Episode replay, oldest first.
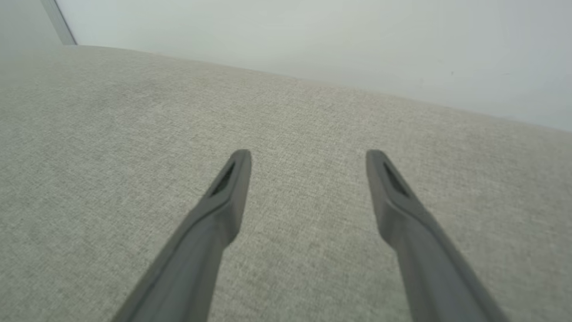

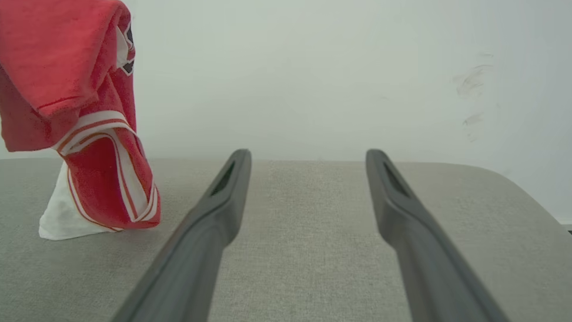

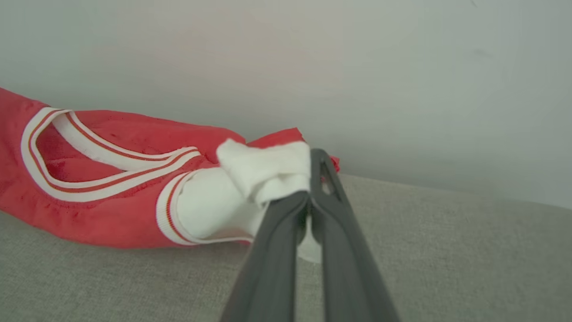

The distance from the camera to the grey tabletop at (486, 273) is 22 cm.
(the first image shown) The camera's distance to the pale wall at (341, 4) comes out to 41 cm.
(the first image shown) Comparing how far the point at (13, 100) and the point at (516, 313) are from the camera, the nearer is the point at (516, 313).
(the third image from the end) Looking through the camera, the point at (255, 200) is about 19 cm away.
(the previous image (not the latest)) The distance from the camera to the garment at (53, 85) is 18 cm.
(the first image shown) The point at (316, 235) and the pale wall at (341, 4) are 38 cm apart.
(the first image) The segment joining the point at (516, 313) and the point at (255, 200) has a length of 14 cm.
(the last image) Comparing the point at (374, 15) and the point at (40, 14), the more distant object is the point at (40, 14).
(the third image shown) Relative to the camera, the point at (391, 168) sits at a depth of 47 cm.
